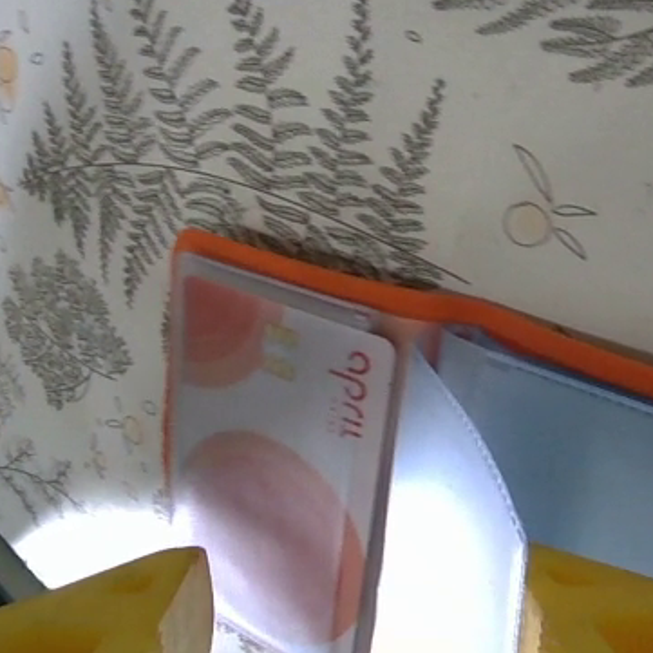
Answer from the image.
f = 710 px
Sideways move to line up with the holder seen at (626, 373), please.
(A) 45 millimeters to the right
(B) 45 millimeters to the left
A

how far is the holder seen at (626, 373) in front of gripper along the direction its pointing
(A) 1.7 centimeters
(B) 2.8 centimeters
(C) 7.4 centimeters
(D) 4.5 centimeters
B

